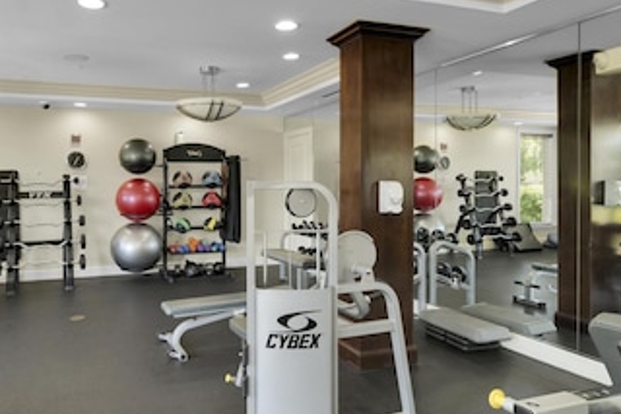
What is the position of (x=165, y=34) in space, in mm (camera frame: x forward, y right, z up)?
(3715, -1151, 1348)

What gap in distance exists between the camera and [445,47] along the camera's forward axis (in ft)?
14.1

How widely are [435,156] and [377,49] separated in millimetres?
2057

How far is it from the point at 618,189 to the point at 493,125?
1495 millimetres

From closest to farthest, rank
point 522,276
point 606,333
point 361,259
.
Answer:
point 606,333 < point 361,259 < point 522,276

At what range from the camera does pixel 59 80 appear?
18.9ft

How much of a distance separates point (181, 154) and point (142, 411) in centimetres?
472

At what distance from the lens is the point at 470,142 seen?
18.5ft

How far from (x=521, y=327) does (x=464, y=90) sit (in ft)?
8.39

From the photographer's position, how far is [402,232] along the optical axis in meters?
3.87

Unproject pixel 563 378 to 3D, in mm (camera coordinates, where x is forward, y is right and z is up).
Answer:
(3813, 1708, -1193)

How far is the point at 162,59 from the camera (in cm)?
493

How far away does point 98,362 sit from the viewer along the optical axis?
361 cm

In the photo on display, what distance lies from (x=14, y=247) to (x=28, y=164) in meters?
1.27

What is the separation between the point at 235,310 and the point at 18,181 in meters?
4.26

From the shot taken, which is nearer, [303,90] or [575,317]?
[575,317]

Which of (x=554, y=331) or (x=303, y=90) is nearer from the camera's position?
(x=554, y=331)

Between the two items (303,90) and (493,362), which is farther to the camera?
(303,90)

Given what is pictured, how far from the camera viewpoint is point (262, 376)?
7.89ft

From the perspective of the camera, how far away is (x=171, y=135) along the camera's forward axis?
7.44 meters

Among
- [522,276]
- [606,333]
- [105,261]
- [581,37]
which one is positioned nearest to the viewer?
[606,333]

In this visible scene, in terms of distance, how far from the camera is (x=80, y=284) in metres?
6.50

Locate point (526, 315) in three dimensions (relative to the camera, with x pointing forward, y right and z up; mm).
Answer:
(4525, 1746, -912)
